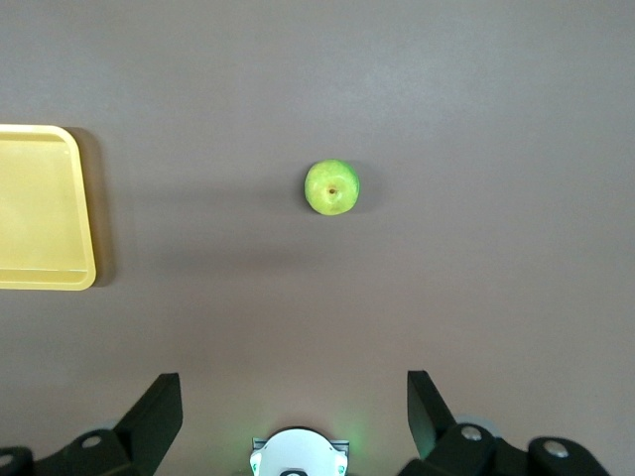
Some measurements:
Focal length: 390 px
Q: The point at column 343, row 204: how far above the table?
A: 2.5 in
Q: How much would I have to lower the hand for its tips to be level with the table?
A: 18.2 in
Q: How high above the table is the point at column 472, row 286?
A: 0.0 in
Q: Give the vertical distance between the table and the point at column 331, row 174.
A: 2.5 in
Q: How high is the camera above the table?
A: 23.7 in
